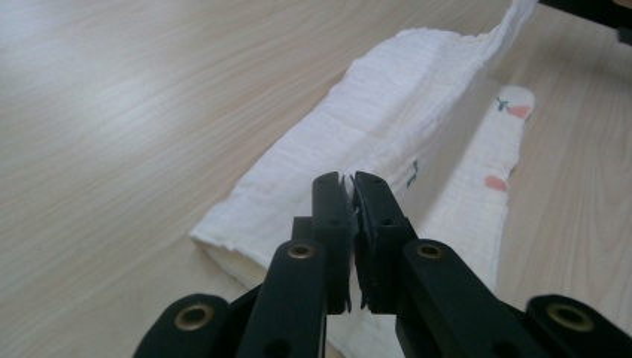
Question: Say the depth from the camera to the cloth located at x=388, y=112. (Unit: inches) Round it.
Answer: Roughly 9 inches.

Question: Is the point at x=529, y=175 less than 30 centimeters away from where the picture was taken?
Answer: Yes.

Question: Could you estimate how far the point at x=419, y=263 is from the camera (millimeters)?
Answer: Roughly 67 millimeters.

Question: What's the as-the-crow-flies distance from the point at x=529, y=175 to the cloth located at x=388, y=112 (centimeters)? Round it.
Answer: Roughly 11 centimeters.

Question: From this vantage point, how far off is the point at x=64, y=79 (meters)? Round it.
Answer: Roughly 0.24 meters.

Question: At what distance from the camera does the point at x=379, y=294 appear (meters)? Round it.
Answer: Roughly 0.08 meters.

